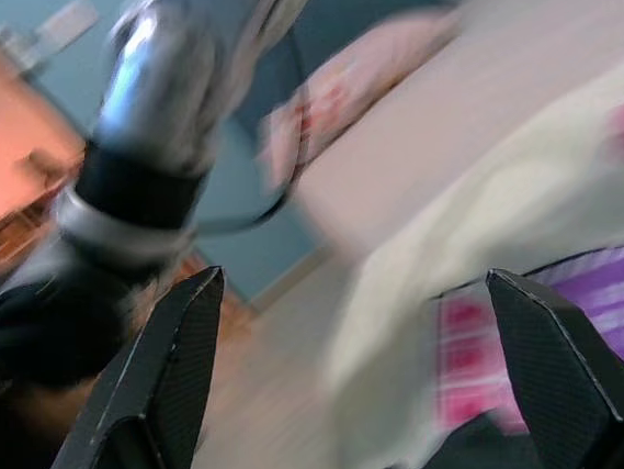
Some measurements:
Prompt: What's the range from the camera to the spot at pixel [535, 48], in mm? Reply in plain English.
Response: The z-distance from the camera to the spot at pixel [535, 48] is 832 mm.

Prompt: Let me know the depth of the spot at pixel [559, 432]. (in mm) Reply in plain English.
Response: The distance from the camera to the spot at pixel [559, 432] is 77 mm.

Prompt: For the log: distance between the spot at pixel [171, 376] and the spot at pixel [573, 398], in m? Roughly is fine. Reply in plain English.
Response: The vector from the spot at pixel [171, 376] to the spot at pixel [573, 398] has a length of 0.07 m.

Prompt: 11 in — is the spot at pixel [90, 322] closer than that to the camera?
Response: Yes

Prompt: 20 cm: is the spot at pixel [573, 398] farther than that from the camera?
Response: No

